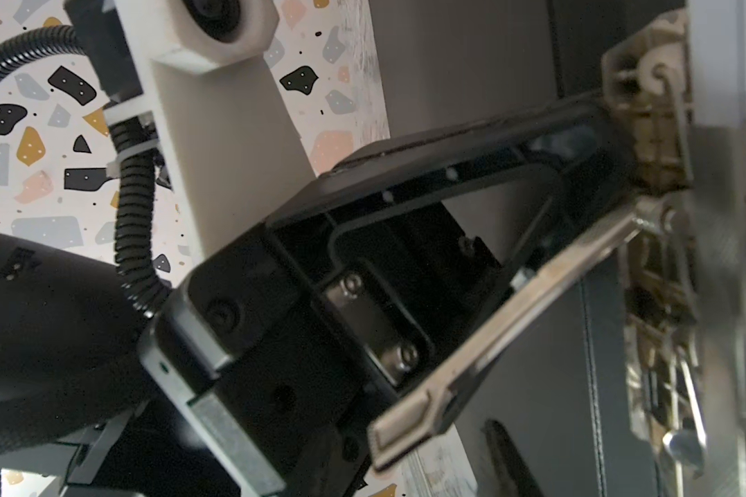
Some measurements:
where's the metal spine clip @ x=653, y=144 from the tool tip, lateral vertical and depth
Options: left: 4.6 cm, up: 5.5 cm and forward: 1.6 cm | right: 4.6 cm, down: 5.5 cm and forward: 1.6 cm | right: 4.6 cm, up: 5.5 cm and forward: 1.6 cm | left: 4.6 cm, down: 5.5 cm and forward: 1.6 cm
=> right: 4.6 cm, up: 5.5 cm and forward: 1.6 cm
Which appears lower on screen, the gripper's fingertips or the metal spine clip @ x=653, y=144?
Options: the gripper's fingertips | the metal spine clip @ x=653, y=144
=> the gripper's fingertips
